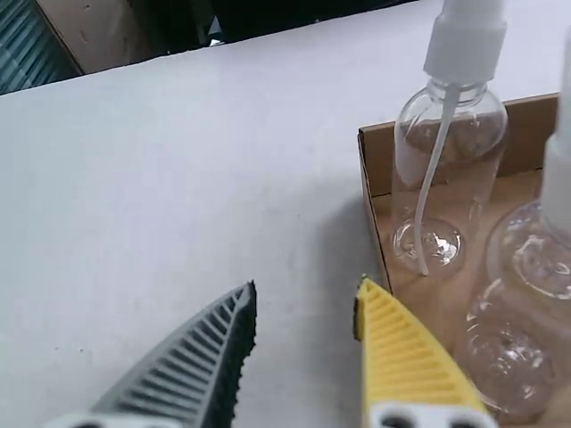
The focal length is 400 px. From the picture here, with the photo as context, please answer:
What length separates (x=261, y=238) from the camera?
319mm

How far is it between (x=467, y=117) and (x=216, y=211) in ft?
0.736

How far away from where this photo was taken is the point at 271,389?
243 mm

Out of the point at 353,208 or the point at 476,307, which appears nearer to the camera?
the point at 476,307

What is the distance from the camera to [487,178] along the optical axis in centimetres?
20.5

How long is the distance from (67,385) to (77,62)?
1359 mm

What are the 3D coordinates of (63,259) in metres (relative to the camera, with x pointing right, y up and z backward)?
(-0.192, -0.037, -0.350)

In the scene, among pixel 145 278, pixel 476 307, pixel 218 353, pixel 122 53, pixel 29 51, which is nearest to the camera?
pixel 218 353

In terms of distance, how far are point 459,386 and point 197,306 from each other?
23.0cm

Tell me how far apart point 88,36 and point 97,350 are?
1422mm

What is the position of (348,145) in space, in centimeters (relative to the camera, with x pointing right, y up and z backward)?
(5.8, 6.5, -36.9)

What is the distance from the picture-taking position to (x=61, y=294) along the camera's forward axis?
0.325 metres

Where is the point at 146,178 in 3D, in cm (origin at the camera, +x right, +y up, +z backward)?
(-13.7, 3.7, -39.7)

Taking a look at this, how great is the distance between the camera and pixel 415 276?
10.85 inches

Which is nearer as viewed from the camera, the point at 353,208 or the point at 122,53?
the point at 353,208

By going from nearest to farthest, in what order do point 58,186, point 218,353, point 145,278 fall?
point 218,353, point 145,278, point 58,186

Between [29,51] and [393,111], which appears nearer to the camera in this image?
[393,111]

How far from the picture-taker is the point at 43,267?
349mm

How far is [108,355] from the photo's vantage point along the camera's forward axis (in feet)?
0.919

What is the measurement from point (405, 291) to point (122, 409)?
221mm

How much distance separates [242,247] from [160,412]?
0.236m

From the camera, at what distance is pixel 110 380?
26.8 cm

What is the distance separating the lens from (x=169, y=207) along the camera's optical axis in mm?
364
